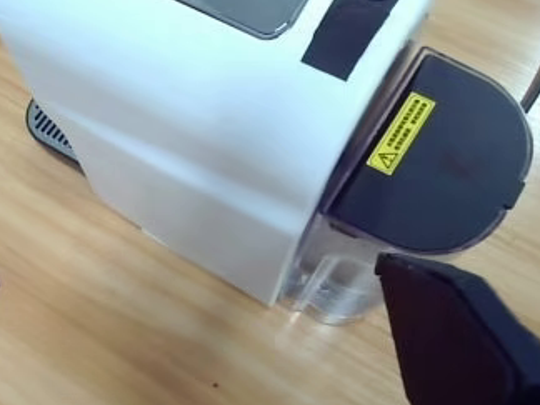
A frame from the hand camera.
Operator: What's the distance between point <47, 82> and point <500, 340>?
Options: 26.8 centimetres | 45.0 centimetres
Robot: 26.8 centimetres
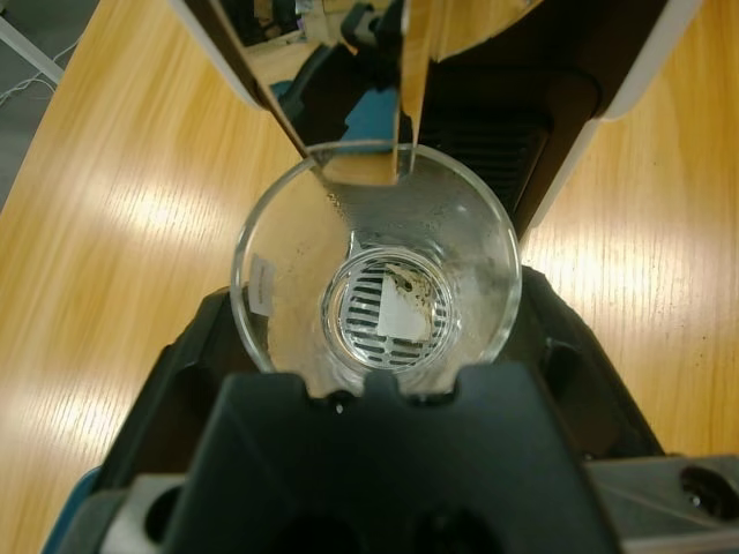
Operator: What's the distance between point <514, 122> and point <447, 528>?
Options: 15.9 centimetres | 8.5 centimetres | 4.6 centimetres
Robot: 8.5 centimetres
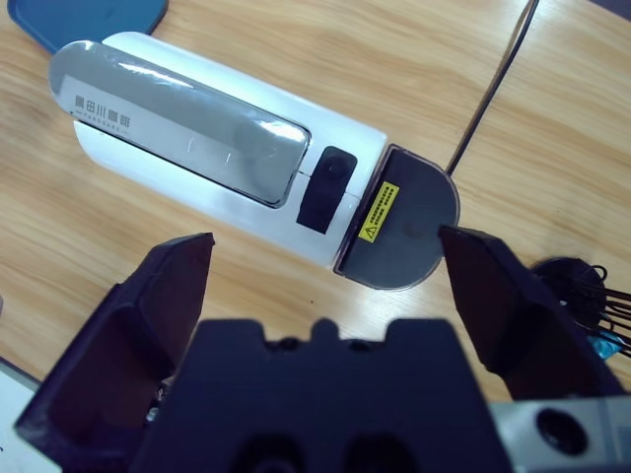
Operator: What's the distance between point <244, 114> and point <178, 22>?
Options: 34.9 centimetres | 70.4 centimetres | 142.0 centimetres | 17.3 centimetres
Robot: 34.9 centimetres
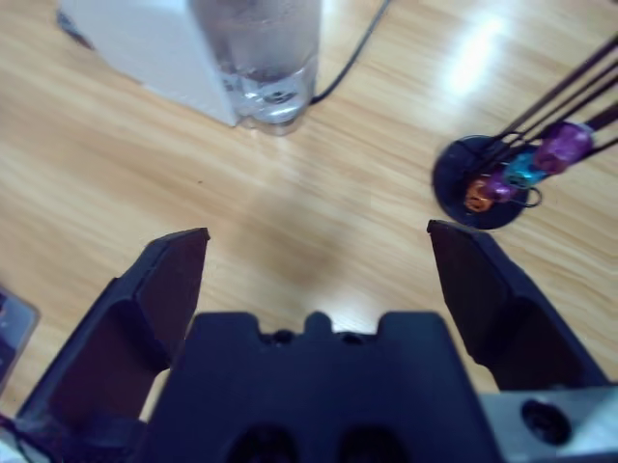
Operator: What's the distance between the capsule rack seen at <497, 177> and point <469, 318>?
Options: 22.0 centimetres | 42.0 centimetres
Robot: 22.0 centimetres
